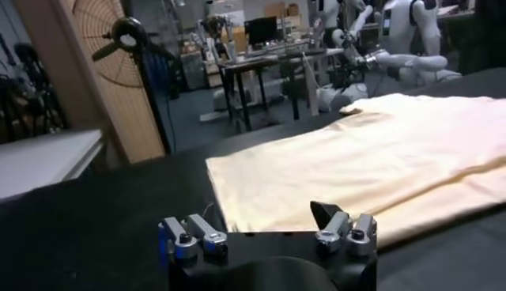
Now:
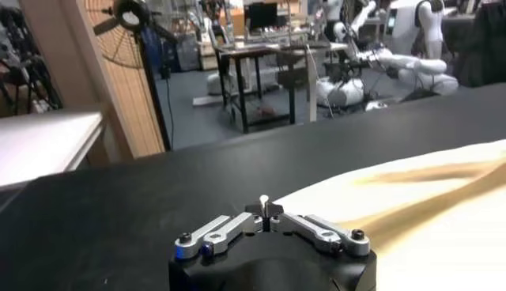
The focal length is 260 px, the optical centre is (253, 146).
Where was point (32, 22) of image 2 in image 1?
[40, 52]
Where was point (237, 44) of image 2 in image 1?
[238, 59]
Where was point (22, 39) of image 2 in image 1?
[37, 72]
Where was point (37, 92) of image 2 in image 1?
[53, 120]
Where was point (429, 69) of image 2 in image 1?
[428, 65]
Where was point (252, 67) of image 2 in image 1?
[256, 81]
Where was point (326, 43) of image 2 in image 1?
[323, 49]
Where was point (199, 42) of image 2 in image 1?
[205, 61]
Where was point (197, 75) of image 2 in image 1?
[204, 93]
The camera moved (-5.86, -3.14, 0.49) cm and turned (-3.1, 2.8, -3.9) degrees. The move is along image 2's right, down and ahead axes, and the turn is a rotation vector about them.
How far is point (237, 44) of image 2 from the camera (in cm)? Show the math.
In image 1: (238, 59)
Lens distortion: small
With the camera's turn undone = (238, 59) rotated by (3.1, -2.8, 3.9) degrees = (231, 41)
Disparity in x = 231 - 237 = -6 px, too small to triangulate
Depth by eye ≈ 246.0 cm
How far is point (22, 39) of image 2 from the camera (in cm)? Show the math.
In image 1: (37, 72)
Lens distortion: small
With the camera's turn undone = (37, 72) rotated by (3.1, -2.8, 3.9) degrees = (17, 37)
Disparity in x = 17 - 22 = -5 px, too small to triangulate
Depth by eye ≈ 260.8 cm
